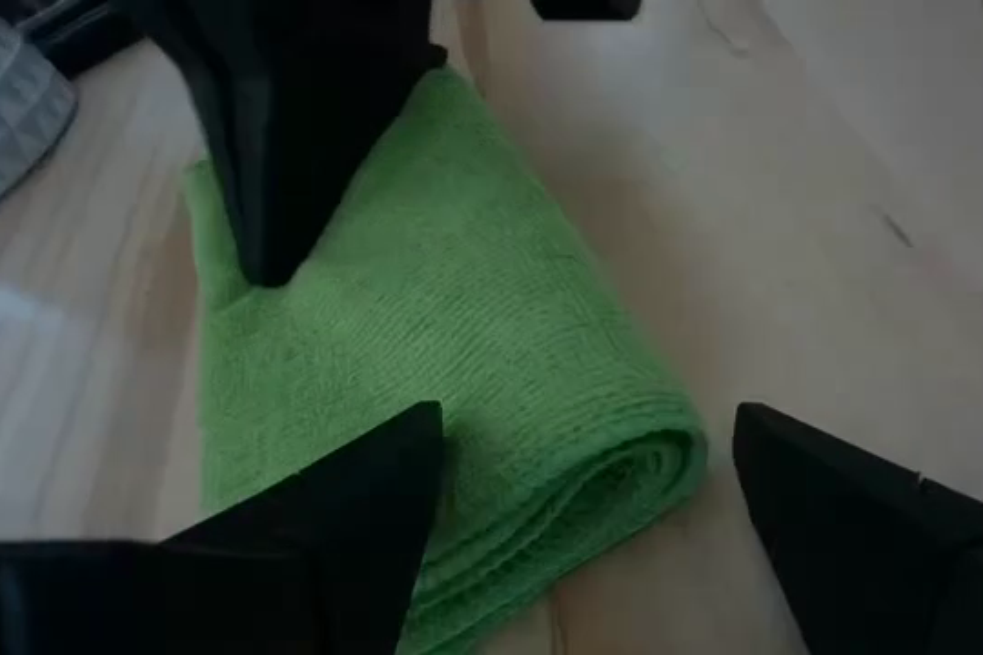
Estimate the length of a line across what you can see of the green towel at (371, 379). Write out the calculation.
Actual size ≈ 10.4 cm
Edges: (204, 494), (578, 237)
Size in the image = sqrt((578 - 204)^2 + (494 - 237)^2) = 454 px
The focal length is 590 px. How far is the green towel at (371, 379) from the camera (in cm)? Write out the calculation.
Distance = focal length * actual size / size in the image = 590 * 10.4 / 454 = 13.5 cm
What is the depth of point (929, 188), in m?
0.125
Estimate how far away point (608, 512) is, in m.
0.106
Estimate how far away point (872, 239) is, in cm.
12.4
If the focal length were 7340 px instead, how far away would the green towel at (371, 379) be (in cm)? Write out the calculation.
Distance = focal length * actual size / size in the image = 7340 * 10.4 / 454 = 168.1 cm
